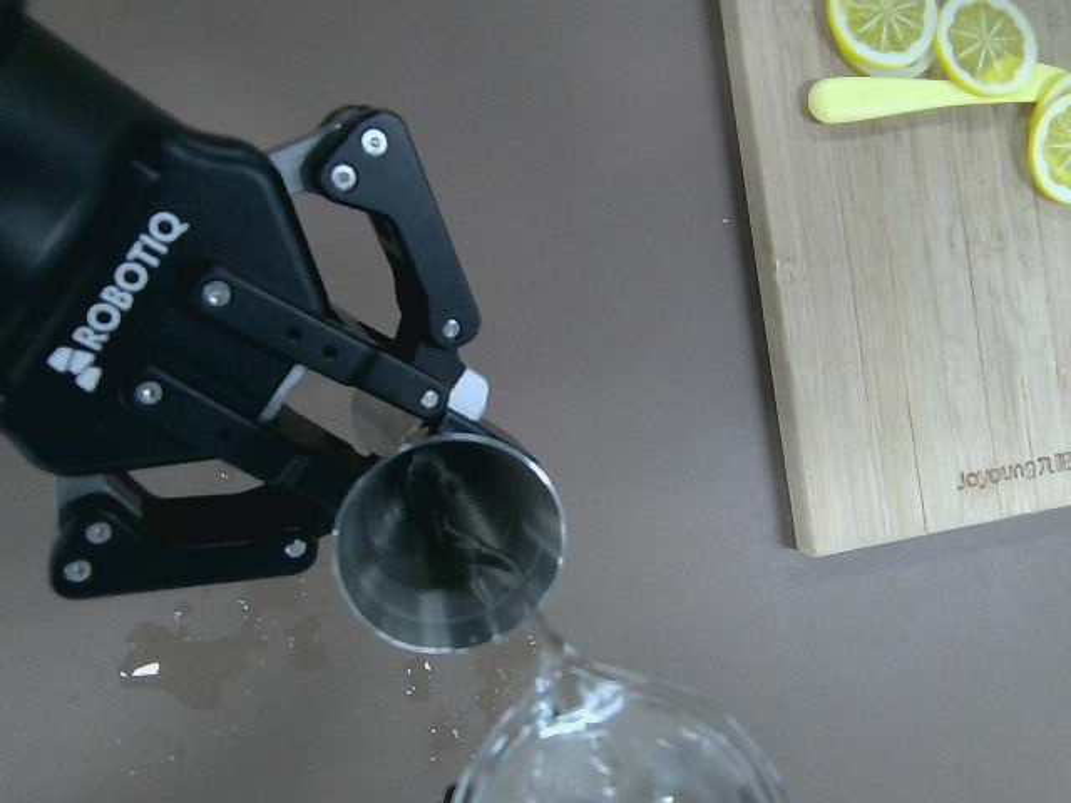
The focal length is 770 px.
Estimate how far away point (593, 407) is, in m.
0.384
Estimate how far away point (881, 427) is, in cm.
39.3
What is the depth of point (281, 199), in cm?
16.9
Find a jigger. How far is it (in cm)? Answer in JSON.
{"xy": [452, 526], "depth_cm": 19.1}
